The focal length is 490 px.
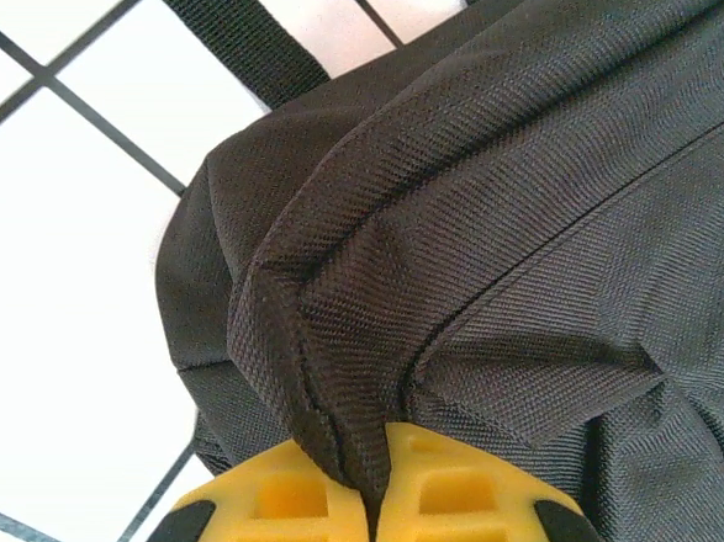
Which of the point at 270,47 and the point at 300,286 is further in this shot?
the point at 270,47

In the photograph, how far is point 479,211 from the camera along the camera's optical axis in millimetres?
117

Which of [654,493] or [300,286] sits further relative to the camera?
[654,493]

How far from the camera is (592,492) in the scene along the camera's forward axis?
6.18 inches

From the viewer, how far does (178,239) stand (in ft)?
0.432

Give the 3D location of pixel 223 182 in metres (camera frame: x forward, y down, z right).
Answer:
(0.118, -0.021, -0.033)

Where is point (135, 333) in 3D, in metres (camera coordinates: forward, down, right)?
(0.144, 0.018, -0.067)

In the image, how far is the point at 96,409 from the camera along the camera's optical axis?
139mm

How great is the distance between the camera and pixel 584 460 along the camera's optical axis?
15.4cm

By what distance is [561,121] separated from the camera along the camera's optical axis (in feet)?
0.411

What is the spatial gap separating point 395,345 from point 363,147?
4.3cm

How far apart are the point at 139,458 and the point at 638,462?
6.34 inches

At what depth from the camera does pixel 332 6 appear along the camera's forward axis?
17.7cm

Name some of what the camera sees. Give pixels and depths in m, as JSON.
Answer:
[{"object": "black strap", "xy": [233, 32], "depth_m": 0.156}]

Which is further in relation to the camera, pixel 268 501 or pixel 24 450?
pixel 24 450

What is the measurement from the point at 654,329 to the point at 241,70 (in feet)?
0.549

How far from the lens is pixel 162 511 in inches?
5.76

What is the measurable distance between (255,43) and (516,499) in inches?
5.95
